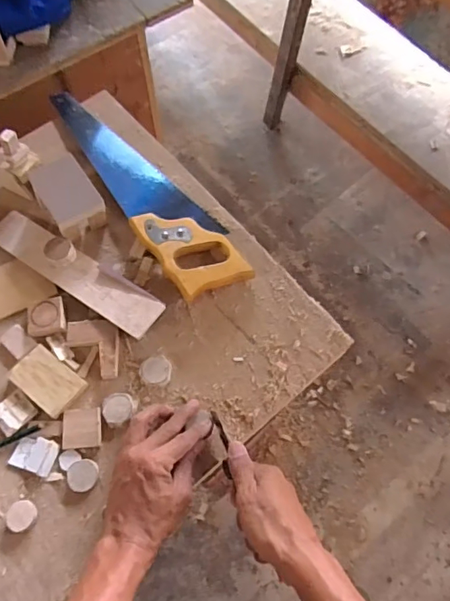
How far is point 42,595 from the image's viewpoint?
1.559 ft

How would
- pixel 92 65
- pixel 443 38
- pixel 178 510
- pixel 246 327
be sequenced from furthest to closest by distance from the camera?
pixel 443 38 > pixel 92 65 > pixel 246 327 > pixel 178 510

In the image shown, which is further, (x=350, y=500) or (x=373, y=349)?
(x=373, y=349)

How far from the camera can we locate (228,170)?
1.596 m

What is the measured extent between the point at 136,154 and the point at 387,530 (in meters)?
1.069

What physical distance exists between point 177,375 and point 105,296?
0.416 feet

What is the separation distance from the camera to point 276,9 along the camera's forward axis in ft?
5.911

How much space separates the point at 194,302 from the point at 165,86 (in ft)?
4.474

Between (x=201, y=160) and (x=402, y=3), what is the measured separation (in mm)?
764

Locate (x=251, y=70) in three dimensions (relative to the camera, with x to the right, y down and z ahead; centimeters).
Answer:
(9.3, -82.0, 171.8)

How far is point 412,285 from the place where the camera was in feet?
4.848

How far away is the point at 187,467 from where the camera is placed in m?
0.500

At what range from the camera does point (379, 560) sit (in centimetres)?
116.3

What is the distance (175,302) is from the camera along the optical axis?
60.0cm

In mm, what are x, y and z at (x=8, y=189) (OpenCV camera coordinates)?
(-294, -151, 653)

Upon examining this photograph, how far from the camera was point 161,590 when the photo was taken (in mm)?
1158

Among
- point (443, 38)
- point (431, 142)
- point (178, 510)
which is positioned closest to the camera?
point (178, 510)

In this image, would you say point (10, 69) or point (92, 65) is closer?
point (10, 69)

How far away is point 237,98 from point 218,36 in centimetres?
27.2

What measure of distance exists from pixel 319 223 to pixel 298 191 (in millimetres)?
127

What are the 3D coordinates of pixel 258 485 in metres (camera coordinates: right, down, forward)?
(0.032, 0.176, 0.458)

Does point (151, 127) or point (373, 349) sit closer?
point (151, 127)

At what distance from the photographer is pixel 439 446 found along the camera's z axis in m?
1.270
